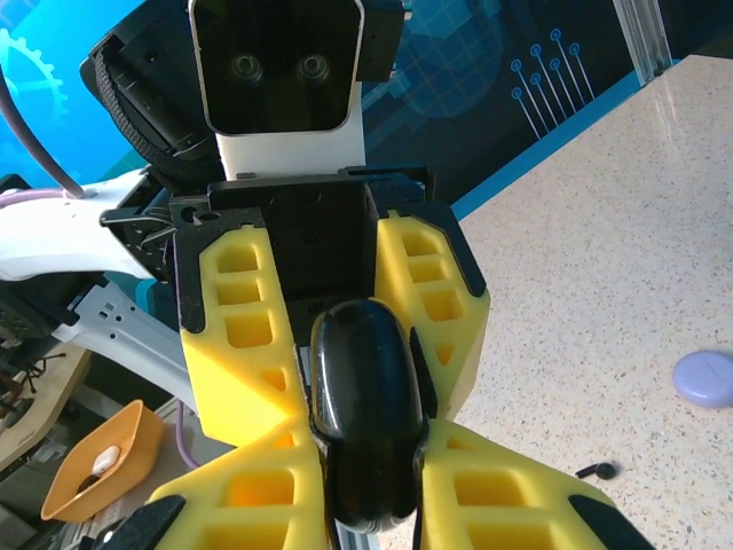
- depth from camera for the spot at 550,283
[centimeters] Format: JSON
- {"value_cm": 55.1}
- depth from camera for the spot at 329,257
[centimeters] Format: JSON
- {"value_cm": 16.3}
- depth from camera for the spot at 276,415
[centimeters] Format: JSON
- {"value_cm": 9.5}
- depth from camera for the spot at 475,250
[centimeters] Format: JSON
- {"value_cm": 68.0}
